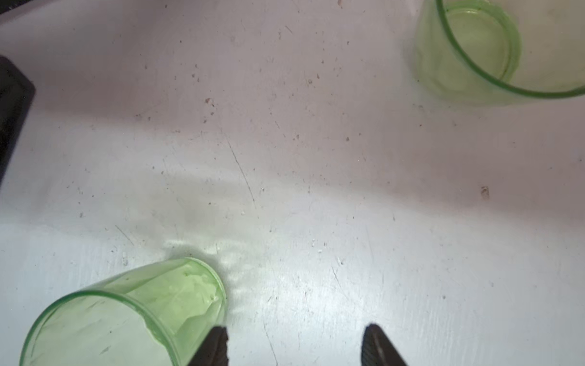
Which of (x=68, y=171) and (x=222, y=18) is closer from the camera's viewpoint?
(x=222, y=18)

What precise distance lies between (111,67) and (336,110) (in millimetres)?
172

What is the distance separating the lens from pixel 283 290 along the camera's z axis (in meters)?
0.232

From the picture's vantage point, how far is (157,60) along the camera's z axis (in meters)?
0.233

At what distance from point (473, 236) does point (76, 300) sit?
23.0 cm

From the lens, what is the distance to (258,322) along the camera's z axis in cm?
23.7

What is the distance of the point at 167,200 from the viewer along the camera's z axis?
0.788 ft

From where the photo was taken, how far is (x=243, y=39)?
0.734 ft

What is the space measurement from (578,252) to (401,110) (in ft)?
0.441

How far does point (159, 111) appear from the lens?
0.236m

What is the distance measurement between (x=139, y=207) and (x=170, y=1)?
0.476 ft

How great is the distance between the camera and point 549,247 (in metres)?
0.207

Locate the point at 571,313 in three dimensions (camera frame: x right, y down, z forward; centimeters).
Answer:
(17.2, 7.5, 20.8)

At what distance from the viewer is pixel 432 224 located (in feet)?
0.706

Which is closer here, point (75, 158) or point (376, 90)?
point (376, 90)

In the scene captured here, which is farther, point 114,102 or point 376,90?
point 114,102

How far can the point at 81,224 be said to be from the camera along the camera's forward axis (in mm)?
252

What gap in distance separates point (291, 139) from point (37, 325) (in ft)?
0.545

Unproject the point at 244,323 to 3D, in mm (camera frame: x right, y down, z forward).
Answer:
(-34, 93, 238)

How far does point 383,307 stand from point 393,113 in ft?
0.398

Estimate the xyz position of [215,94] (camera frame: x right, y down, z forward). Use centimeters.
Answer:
(-5.6, -6.0, 22.9)
